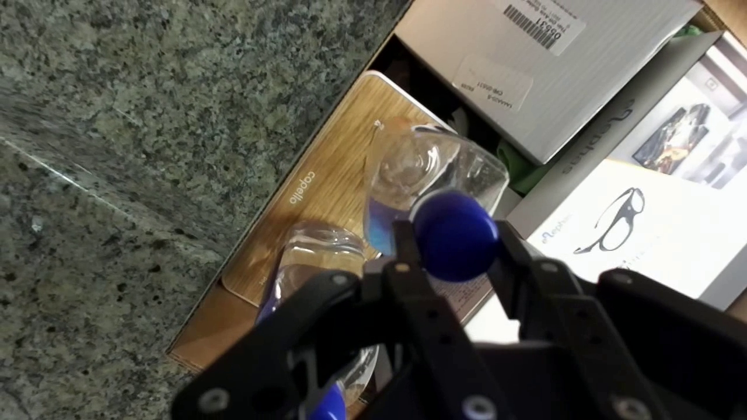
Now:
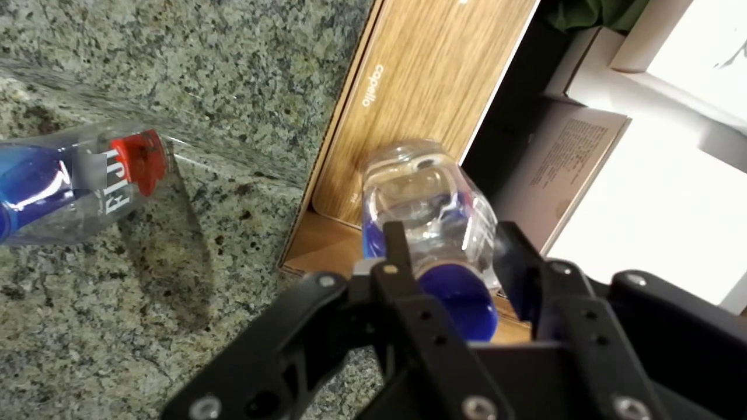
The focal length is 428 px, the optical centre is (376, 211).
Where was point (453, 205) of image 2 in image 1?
hidden
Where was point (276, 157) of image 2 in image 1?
[205, 208]
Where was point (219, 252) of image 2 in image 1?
[119, 298]
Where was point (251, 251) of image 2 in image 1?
[153, 303]
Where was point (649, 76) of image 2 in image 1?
[529, 243]
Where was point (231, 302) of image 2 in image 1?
[118, 349]
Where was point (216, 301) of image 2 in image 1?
[103, 346]
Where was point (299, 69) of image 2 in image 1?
[247, 133]
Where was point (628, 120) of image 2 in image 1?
hidden
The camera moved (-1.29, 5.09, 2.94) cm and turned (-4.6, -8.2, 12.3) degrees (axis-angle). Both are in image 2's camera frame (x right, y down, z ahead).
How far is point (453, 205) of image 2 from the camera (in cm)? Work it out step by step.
Same point in image 1: hidden, so can't triangulate
Depth by eye ≈ 19.9 cm
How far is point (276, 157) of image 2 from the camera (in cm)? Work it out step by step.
Same point in image 1: (205, 208)
Lens distortion: small
Corrected for the turn = (205, 208) rotated by (4.6, 8.2, -12.3) degrees = (272, 203)
Shift in y = 203 - 157 = 46 px
Pixels from centre = 203 - 211 = -8 px
Depth = (focal length * move down - pixels from centre * move ahead) / shift = (428 * 5.09 - (-8) * 2.94) / 46 = (2178.52 - (-23.52)) / 46 = 2202.04 / 46 = 47.9 cm
